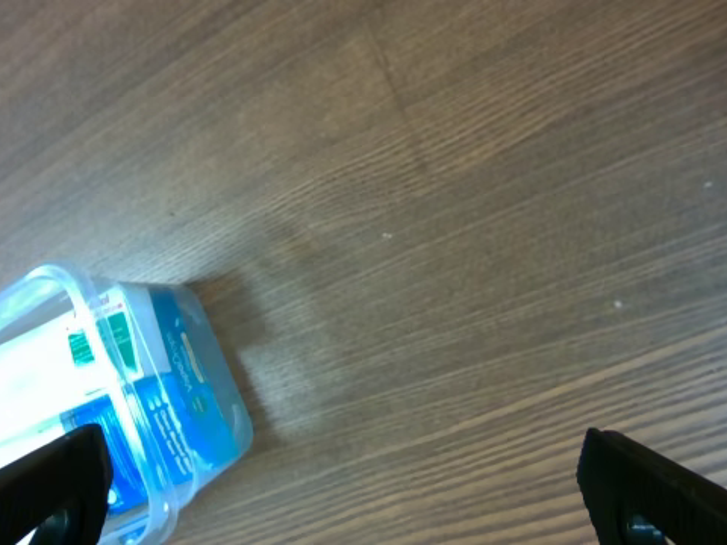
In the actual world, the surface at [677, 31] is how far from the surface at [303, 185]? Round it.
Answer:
8 in
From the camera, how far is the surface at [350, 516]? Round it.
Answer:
11 in
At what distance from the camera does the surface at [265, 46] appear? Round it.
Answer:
12 in
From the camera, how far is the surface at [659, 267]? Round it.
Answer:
9 in
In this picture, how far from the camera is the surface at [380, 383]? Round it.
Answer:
11 in
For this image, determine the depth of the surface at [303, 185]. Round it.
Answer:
11 in
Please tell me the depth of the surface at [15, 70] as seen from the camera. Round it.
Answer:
14 in
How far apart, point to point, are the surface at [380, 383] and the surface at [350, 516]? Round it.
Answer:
3 in
